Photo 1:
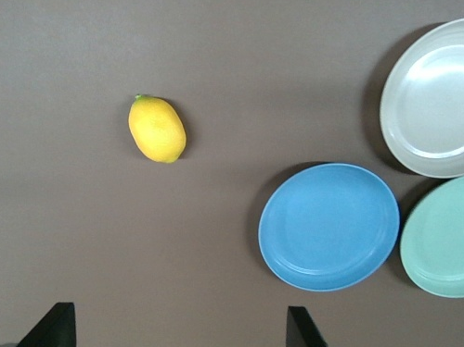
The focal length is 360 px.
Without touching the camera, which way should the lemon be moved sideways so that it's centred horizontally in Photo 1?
right

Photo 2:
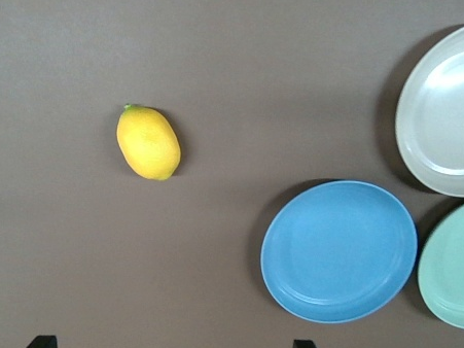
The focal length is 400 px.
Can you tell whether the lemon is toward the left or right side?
left

